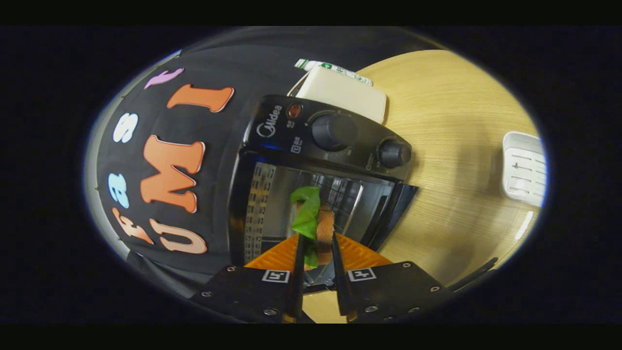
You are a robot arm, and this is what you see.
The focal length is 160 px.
[request] Say the depth of the spot at pixel 257,162.
[reply] 0.110 m
[request] What's the depth of the toaster oven @ 353,170 in this frame?
[reply] 0.140 m
[request] Which of these two is further from the camera: the spot at pixel 439,216, the spot at pixel 348,278?
[reply] the spot at pixel 439,216
[request] How far does the spot at pixel 216,171 lie from the point of view of this shot?
[reply] 0.468 m
